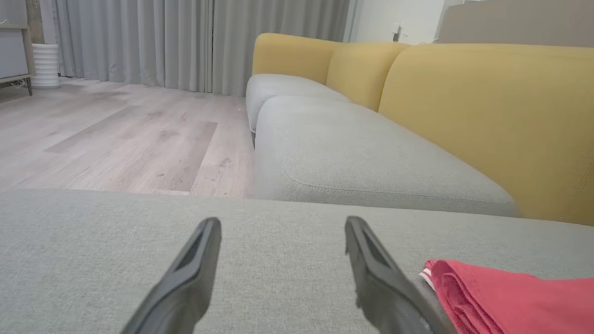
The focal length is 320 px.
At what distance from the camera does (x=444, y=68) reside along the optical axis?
117.7 cm

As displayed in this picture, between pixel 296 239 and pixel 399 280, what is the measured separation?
10.23 inches

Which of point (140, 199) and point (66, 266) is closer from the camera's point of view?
point (66, 266)

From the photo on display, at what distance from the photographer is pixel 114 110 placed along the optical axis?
2.282 m

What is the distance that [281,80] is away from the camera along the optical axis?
216.9 cm

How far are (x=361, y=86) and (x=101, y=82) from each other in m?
2.832

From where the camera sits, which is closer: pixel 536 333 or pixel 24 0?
pixel 536 333

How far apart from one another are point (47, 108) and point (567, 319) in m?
2.719

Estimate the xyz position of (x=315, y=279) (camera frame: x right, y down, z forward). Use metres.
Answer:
(0.016, 0.100, 0.270)

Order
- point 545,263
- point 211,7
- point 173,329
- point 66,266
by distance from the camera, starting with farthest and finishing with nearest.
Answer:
1. point 211,7
2. point 545,263
3. point 66,266
4. point 173,329

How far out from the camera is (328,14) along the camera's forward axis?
3514mm

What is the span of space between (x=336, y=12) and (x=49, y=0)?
2879mm

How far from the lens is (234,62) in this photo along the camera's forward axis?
3523 millimetres

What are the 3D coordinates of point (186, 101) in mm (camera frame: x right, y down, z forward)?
(-1029, -602, 2936)

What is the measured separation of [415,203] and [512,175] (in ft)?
1.138

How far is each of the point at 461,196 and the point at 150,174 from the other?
3.851 feet

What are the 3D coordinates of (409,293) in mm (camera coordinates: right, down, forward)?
(27, 30, 73)

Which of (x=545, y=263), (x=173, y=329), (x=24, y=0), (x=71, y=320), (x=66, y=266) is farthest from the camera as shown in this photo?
(x=24, y=0)

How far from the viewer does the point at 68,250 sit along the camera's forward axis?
267 mm

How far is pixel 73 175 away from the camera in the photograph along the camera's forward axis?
1201 mm

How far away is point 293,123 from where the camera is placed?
0.985m

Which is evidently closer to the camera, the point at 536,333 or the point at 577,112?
the point at 536,333

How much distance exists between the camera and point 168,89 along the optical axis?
340.7 centimetres
